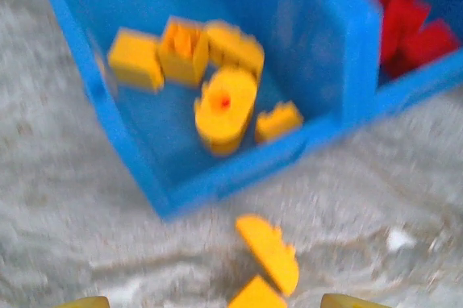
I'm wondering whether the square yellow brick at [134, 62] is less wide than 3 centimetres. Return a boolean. False
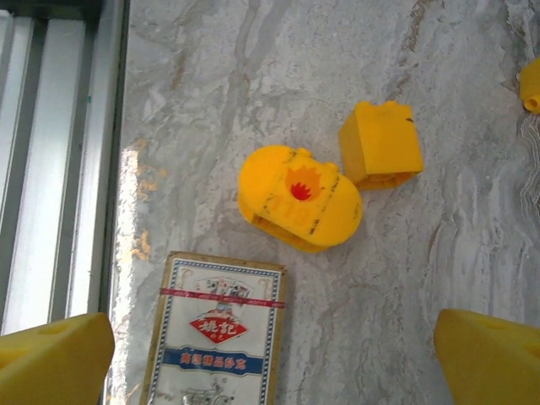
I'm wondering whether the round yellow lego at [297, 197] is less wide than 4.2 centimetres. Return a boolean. False
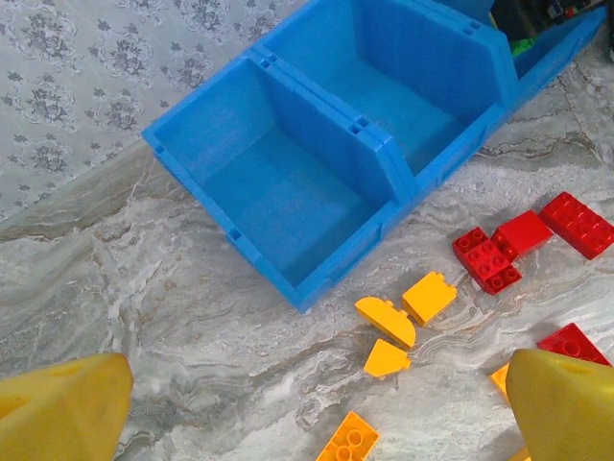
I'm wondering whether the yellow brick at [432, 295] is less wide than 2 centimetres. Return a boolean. False
